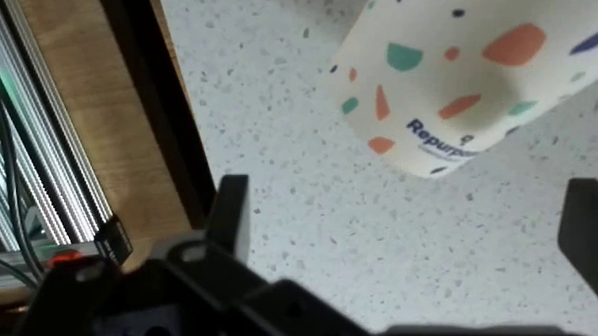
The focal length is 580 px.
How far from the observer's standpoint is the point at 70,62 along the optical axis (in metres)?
0.46

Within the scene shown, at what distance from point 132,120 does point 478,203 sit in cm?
31.1

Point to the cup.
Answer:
[496, 24]

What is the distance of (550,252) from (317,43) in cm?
13.9

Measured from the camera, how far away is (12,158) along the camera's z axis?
1.463 feet

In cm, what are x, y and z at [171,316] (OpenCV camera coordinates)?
(-2.5, 2.9, 11.5)

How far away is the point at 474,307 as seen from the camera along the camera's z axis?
0.928 ft

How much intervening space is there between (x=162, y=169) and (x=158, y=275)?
0.39 metres

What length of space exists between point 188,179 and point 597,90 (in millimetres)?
364

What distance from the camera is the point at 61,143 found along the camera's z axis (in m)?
0.47

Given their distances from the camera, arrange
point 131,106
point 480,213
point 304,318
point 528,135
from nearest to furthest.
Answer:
point 304,318 < point 528,135 < point 480,213 < point 131,106

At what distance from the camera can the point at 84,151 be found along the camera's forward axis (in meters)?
0.49

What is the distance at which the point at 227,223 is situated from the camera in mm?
131

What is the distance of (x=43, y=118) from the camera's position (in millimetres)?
451

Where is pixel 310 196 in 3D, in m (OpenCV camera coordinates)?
(0.006, 0.013, 0.273)

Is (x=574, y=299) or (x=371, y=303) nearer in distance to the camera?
(x=574, y=299)

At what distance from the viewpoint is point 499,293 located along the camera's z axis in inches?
10.89
